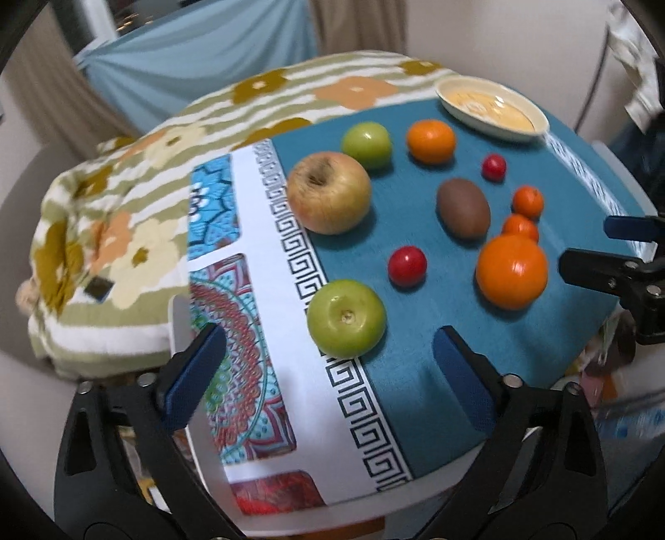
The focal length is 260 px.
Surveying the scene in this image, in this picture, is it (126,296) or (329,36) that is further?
(329,36)

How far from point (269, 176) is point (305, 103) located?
62.4 centimetres

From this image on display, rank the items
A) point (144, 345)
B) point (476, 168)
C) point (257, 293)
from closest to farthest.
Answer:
1. point (257, 293)
2. point (476, 168)
3. point (144, 345)

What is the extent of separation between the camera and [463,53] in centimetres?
80.8

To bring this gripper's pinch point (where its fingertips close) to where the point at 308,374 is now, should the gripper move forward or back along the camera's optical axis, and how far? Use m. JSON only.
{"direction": "forward", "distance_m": 0.041}

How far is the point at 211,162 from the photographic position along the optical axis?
1.118 ft

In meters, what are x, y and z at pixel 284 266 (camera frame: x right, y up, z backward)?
(-0.041, -0.011, -0.224)

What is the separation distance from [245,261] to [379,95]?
2.583 feet

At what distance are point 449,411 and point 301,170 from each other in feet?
0.714

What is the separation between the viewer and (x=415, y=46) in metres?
1.054

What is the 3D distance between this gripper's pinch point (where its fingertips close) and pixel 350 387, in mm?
69

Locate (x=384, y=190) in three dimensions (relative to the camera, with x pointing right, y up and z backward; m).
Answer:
(0.055, 0.066, -0.255)

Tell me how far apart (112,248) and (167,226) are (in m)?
0.258

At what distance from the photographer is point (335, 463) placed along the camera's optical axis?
0.427 feet

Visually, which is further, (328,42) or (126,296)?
(328,42)

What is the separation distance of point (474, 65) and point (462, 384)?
1.325m

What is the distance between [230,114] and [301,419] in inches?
40.26

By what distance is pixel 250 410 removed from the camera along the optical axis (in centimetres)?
15.9

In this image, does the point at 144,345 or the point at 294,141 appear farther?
the point at 144,345

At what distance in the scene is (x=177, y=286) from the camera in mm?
448

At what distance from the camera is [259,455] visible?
5.40 inches

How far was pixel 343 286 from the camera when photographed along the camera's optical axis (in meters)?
0.156

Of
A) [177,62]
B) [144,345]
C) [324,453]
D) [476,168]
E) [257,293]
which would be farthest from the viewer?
[177,62]

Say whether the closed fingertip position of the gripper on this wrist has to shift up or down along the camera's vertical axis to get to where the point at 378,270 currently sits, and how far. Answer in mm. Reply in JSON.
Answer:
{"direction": "up", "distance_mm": 22}

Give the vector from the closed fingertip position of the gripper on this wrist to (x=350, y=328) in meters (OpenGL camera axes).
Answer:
(0.012, -0.009, -0.014)

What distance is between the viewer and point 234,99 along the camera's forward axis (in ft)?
2.942

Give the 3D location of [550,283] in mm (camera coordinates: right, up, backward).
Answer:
(203, -28, -171)
